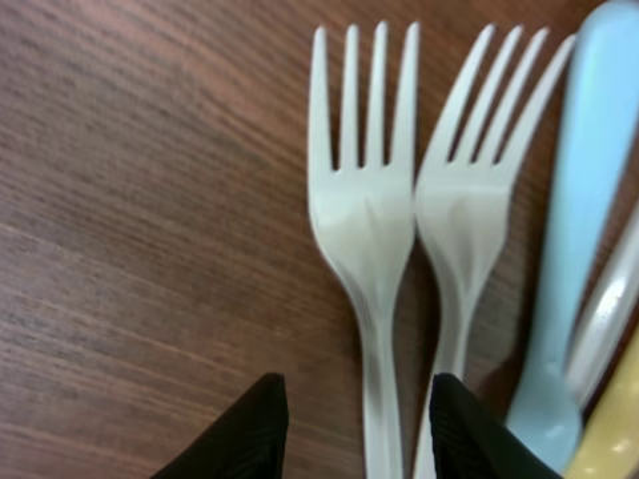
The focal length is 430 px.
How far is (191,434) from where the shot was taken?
0.414 ft

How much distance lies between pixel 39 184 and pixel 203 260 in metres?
0.040

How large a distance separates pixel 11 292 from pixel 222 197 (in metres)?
0.056

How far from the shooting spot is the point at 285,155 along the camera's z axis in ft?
0.357

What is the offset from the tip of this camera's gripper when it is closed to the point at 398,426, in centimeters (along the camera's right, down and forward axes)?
(1.5, 2.3, 3.4)

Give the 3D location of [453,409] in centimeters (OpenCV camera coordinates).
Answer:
(2.3, 2.9, 7.3)

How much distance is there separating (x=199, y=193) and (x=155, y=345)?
0.043 metres

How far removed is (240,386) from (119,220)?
0.179ft

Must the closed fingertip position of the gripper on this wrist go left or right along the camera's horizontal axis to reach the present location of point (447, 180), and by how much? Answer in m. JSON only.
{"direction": "right", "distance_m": 0.025}

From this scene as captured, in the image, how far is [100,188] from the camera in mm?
108

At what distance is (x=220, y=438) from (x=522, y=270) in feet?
0.311

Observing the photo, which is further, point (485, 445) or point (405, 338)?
point (405, 338)

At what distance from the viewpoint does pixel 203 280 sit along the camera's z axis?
4.53 inches

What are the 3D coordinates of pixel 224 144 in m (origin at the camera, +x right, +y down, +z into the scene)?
(-0.023, -0.023, 0.107)

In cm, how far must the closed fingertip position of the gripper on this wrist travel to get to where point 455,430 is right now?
2.8

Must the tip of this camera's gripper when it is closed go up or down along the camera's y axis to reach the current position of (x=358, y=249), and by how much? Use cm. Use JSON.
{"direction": "up", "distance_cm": 3.1}

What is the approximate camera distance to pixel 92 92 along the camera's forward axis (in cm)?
10.2

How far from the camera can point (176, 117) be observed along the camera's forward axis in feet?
0.344

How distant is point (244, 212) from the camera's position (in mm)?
111

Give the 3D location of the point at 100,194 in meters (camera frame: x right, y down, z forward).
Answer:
(-0.052, -0.011, 0.108)

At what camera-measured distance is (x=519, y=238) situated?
0.118m

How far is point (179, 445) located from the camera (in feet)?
0.415

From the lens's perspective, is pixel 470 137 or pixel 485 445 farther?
pixel 470 137

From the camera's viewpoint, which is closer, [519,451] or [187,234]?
[519,451]

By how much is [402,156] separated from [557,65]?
47 millimetres
